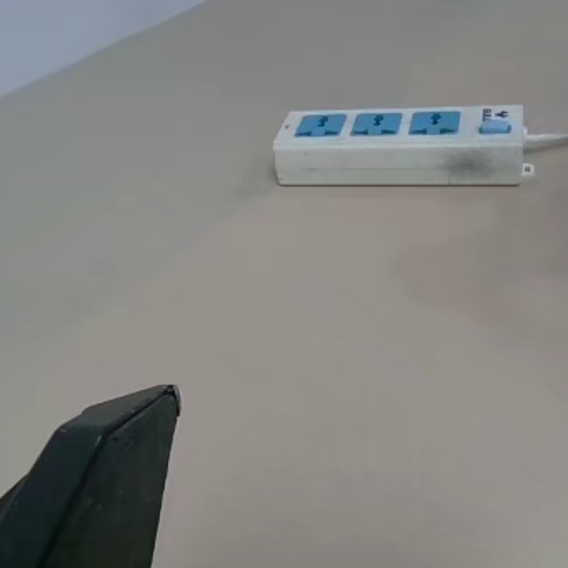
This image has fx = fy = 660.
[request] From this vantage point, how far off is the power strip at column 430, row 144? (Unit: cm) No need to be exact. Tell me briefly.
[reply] The z-distance from the camera to the power strip at column 430, row 144 is 43 cm.
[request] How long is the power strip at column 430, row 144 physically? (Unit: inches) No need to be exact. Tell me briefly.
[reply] At full length, the power strip at column 430, row 144 measures close to 7 in.
